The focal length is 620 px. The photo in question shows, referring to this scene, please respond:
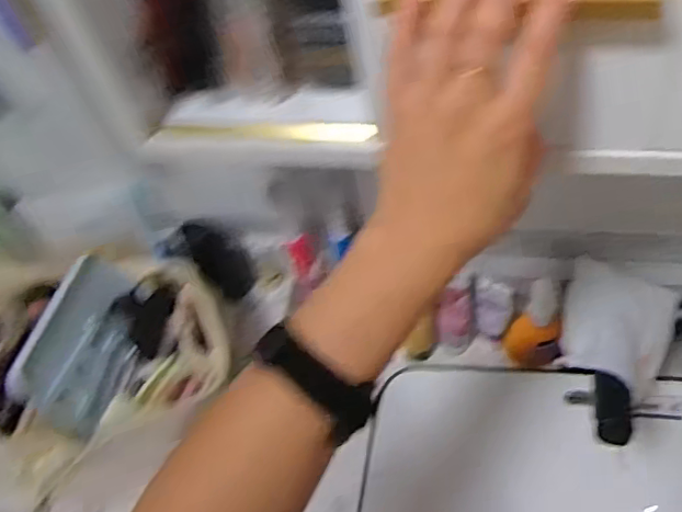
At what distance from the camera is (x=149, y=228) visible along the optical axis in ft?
2.169

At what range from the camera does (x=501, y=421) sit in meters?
0.618

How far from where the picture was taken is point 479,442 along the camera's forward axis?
608mm

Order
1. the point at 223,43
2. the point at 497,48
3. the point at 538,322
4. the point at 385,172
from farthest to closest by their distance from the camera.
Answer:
the point at 538,322 → the point at 223,43 → the point at 385,172 → the point at 497,48

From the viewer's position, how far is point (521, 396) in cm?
62.8

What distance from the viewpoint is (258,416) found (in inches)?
11.80

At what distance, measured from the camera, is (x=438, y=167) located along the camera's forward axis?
0.295 metres

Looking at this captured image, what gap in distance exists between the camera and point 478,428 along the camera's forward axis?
0.612 m

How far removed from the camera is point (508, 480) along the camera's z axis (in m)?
0.605

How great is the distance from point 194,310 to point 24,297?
170 millimetres

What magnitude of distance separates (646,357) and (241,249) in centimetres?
41.7

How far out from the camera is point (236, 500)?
0.934 feet

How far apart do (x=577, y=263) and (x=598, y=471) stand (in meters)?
0.226

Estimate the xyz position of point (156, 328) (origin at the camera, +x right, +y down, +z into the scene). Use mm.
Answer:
(-166, 71, 616)

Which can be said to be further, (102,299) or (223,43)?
(102,299)

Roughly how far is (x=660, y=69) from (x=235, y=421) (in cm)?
28.8

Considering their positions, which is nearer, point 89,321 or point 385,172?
point 385,172

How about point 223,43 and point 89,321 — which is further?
point 89,321

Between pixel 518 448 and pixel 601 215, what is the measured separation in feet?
0.836

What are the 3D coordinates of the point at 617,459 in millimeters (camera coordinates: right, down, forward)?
(295, 217, 603)

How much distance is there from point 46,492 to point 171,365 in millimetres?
140

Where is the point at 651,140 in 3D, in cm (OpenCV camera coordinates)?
(19.1, -7.0, 35.7)

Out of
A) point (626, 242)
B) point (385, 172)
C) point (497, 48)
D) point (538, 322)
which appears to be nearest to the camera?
point (497, 48)
